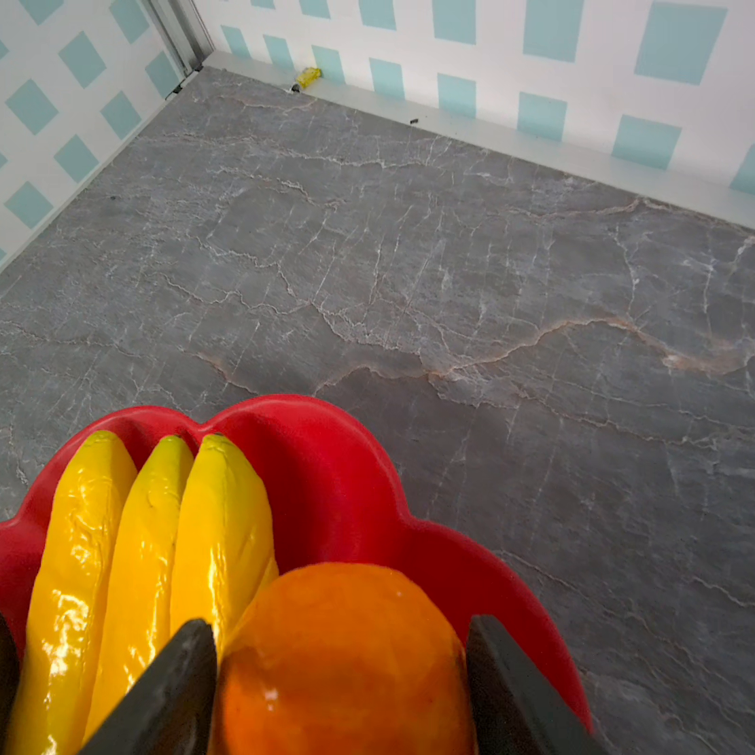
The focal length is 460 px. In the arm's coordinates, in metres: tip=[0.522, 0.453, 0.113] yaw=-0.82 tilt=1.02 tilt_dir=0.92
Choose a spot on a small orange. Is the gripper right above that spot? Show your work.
Small orange: pixel (345, 728)
Where the gripper would land: (335, 650)
Error right in the image ≈ 0.007 m
Error up in the image ≈ -0.010 m
Image right, in the arm's axes = (cos(yaw), sin(yaw)) = (cos(-0.82), sin(-0.82)) = (0.682, -0.731)
Image up, in the arm's axes = (-sin(yaw), cos(yaw)) = (0.731, 0.682)
Move = error right · image right + error up · image up = 0.007 · (0.682, -0.731) + (-0.010) · (0.731, 0.682) = (-0.003, -0.012) m
New position = tip + move = (0.522, 0.453) + (-0.003, -0.012) = (0.519, 0.441) m
Distance to move = √((-0.003)² + (-0.012)²) = 0.012 m
Lined up (within 0.02 m)? 0.012 < 0.02, so yes
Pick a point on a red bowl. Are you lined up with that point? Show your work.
Red bowl: pixel (327, 471)
Where the gripper would land: (335, 650)
Error right in the image ≈ -0.017 m
Error up in the image ≈ 0.057 m
Image right, in the arm's axes = (cos(yaw), sin(yaw)) = (cos(-0.82), sin(-0.82)) = (0.682, -0.731)
Image up, in the arm's axes = (-sin(yaw), cos(yaw)) = (0.731, 0.682)
Move = error right · image right + error up · image up = -0.017 · (0.682, -0.731) + 0.057 · (0.731, 0.682) = (0.030, 0.051) m
New position = tip + move = (0.522, 0.453) + (0.030, 0.051) = (0.552, 0.504) m
Distance to move = √(0.030² + 0.051²) = 0.059 m
Lined up (within 0.02 m)? 0.059 ≥ 0.02, so no
